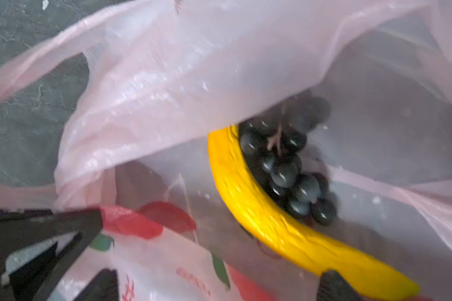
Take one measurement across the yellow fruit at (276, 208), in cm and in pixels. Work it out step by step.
Physical size ≈ 15.3 cm
Endpoints: (208, 149), (380, 299)
Apparent size = sqrt((380 - 208)^2 + (299 - 149)^2) = 228 px
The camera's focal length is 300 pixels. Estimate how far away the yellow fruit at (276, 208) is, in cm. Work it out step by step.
Distance = focal length * physical size / apparent size = 300 * 15.3 / 228 = 20.1 cm
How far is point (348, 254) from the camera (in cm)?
20.6
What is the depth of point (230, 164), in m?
0.214
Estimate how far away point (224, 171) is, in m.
0.215
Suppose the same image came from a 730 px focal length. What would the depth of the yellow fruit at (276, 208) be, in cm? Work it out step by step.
Distance = focal length * physical size / apparent size = 730 * 15.3 / 228 = 49.0 cm
